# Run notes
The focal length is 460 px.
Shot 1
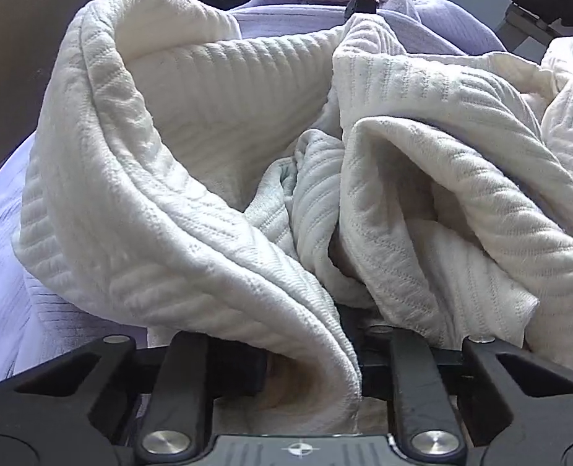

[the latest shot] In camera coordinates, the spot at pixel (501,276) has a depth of 9.7 cm.
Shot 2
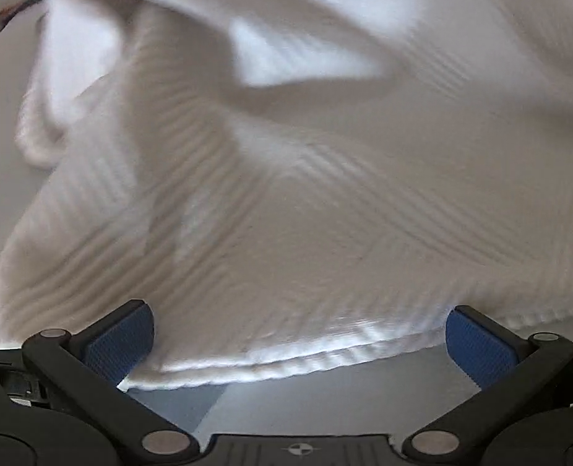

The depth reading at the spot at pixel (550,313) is 15.2 cm.
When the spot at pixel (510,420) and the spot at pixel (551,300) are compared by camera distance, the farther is the spot at pixel (551,300).
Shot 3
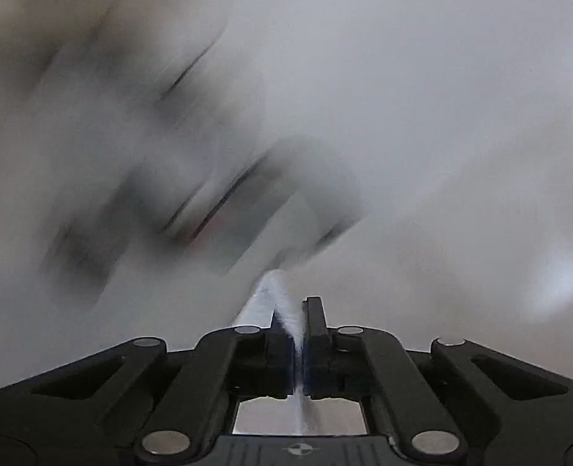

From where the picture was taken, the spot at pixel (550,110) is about 49.9 cm away.
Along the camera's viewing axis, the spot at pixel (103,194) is 41.5 cm out.
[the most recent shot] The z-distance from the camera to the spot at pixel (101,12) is 56.7 cm.
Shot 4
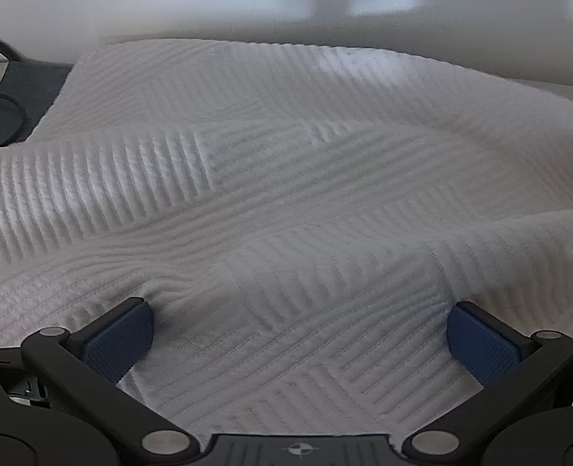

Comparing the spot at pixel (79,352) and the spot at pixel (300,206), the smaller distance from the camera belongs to the spot at pixel (79,352).
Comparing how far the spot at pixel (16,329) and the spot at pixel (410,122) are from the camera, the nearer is the spot at pixel (16,329).
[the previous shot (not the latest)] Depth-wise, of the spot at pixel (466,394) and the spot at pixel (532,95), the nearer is the spot at pixel (466,394).
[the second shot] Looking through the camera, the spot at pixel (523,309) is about 14.9 cm away.
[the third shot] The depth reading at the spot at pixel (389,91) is 54.3 cm.
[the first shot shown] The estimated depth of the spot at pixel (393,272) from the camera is 10.2 cm.
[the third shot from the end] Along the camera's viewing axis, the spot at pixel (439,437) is 6.4 cm out.
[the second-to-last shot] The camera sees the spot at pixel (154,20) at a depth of 57.2 cm.
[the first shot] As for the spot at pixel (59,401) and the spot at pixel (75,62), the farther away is the spot at pixel (75,62).
